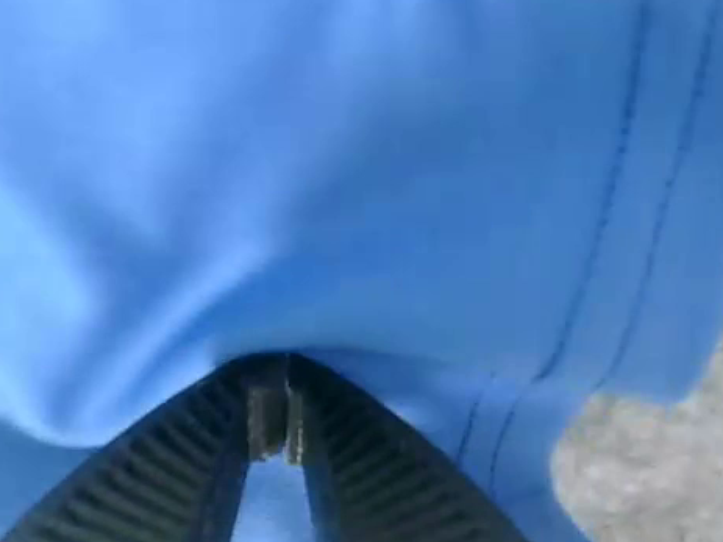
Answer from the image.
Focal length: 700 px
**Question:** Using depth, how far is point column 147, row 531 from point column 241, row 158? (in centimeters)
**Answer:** 5.4 centimeters

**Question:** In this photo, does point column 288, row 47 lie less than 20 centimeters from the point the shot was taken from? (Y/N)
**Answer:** Y

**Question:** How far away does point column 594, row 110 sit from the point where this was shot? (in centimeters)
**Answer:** 10.2 centimeters

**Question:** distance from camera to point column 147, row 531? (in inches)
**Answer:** 3.4 inches

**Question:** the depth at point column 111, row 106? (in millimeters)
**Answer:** 103 millimeters

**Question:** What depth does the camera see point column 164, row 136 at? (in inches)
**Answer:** 4.1 inches

